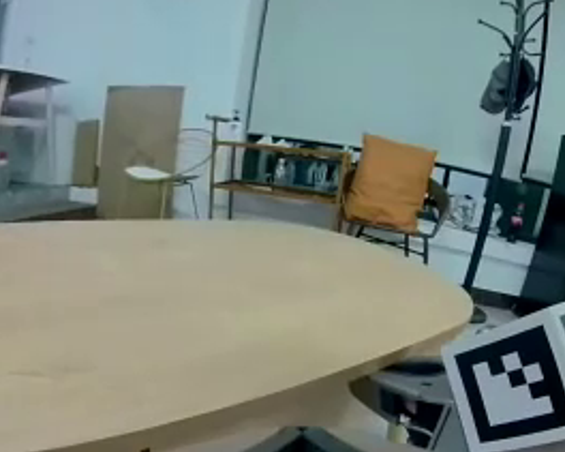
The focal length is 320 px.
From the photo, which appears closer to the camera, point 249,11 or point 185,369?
point 185,369

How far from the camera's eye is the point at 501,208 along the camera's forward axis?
1.754 metres

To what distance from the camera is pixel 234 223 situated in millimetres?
697

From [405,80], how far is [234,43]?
3.420 ft

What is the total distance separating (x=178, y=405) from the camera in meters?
0.161

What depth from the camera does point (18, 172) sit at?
7.269ft

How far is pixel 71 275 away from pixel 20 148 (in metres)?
2.665

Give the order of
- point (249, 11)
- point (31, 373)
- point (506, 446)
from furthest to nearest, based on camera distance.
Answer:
point (249, 11)
point (31, 373)
point (506, 446)

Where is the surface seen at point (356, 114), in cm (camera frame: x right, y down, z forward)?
(44.5, -69.3, 194.5)

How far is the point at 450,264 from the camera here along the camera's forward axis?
1736 mm

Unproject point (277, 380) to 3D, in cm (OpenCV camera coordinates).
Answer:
(-0.4, 9.9, 19.4)

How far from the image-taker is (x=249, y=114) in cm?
212.0

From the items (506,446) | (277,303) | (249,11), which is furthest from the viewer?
(249,11)

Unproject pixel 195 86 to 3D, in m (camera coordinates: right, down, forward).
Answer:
(-0.540, -0.874, 1.961)

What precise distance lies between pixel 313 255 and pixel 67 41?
111.28 inches

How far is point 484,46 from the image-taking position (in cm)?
167.7

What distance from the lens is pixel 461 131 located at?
1.789 meters

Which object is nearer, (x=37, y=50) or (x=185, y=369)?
(x=185, y=369)

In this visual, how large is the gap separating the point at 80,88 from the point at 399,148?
2.273 meters

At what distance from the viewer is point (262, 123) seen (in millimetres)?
2113

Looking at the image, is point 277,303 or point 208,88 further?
point 208,88

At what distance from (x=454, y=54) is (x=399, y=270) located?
187.9 centimetres

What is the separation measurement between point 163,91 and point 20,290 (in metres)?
2.037
